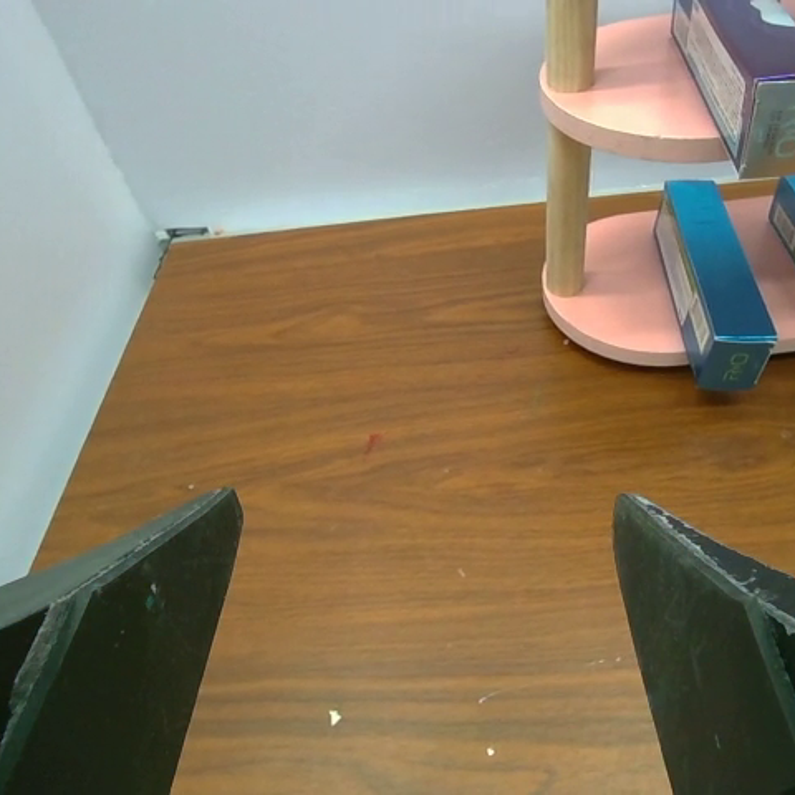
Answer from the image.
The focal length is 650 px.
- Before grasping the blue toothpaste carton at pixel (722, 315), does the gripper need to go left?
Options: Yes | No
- No
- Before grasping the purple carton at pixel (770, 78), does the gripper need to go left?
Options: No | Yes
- No
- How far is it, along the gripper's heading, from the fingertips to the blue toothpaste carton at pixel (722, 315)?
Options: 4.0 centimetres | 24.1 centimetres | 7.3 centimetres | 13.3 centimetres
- 24.1 centimetres
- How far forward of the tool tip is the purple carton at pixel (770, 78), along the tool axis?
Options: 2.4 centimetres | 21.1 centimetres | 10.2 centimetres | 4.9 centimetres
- 21.1 centimetres
